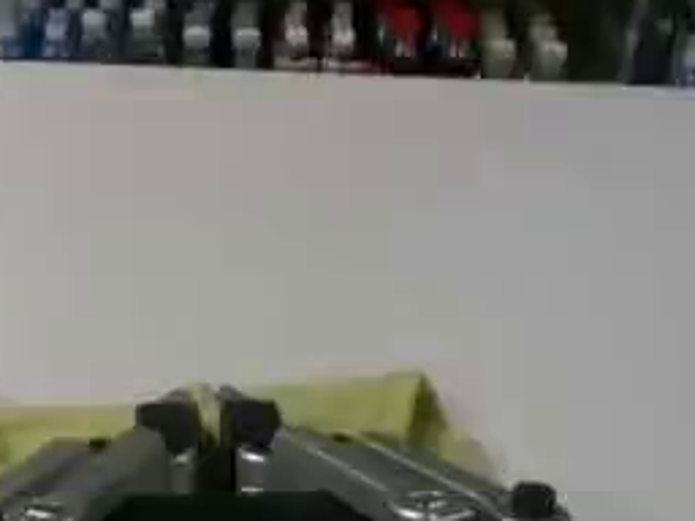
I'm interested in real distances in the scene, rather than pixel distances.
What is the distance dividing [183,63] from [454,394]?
1.110m

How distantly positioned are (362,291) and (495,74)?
3.334 feet

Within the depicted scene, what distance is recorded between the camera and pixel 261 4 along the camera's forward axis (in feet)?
4.680

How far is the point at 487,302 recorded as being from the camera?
369 mm

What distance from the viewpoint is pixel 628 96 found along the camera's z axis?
22.15 inches

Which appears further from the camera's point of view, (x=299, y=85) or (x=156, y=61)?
(x=156, y=61)

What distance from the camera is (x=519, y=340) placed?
1.149ft

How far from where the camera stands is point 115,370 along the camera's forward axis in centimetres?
31.1

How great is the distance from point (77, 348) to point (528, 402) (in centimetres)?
15.9

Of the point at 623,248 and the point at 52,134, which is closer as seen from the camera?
the point at 623,248

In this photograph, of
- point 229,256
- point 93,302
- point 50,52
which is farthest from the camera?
point 50,52

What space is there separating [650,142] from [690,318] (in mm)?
162

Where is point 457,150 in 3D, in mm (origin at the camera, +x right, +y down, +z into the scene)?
(55, -58, 485)

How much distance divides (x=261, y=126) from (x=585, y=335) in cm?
21.7

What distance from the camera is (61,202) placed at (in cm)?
40.7

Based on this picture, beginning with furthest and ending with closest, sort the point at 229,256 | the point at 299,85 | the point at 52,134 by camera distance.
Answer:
the point at 299,85, the point at 52,134, the point at 229,256

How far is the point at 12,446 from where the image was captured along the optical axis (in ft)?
0.893

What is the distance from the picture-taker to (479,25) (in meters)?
1.374

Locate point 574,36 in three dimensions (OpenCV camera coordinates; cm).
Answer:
(32.6, -33.2, 139.3)

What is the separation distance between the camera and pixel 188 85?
21.24 inches

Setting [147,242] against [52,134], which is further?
[52,134]

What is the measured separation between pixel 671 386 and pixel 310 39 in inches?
42.65

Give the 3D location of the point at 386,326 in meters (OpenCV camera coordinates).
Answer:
(0.013, 0.025, 0.350)
